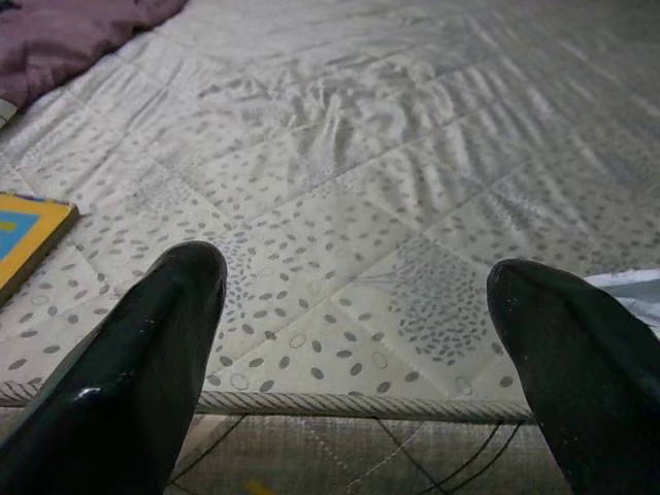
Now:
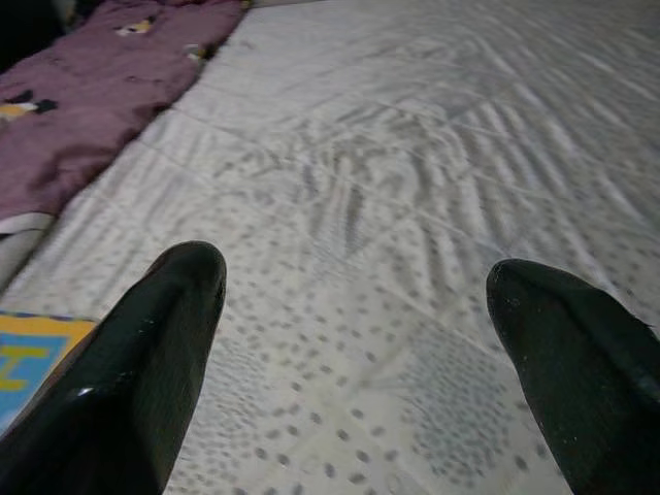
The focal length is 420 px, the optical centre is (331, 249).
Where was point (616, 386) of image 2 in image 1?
on the gripper
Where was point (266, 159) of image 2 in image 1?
[254, 87]
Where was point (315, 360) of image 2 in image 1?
[303, 256]
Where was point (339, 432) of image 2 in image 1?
[326, 316]
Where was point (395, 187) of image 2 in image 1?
[384, 124]
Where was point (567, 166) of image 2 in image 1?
[544, 126]
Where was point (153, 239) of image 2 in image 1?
[132, 143]
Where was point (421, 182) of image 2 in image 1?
[409, 122]
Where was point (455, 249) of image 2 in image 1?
[440, 178]
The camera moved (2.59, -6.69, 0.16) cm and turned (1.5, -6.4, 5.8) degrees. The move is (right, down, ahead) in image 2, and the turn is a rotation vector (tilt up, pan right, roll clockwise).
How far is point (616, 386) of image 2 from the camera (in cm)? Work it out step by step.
Same point in image 1: it moves with the camera, so can't triangulate
Depth ≈ 6.0 cm
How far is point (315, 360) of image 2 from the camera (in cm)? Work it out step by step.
Same point in image 1: (303, 256)
Lens distortion: small
With the camera's turn undone = (303, 256) rotated by (-1.5, 6.4, -5.8) degrees = (351, 267)
Disparity in y = 267 - 360 = -93 px
Pixels from centre = 267 - 249 = 18 px
Depth = (focal length * move down - pixels from centre * move ahead) / disparity = (420 * (-6.69) - 18 * 0.16) / (-93) = (-2809.8 - 2.88) / (-93) = -2812.68 / (-93) = 30.2 cm
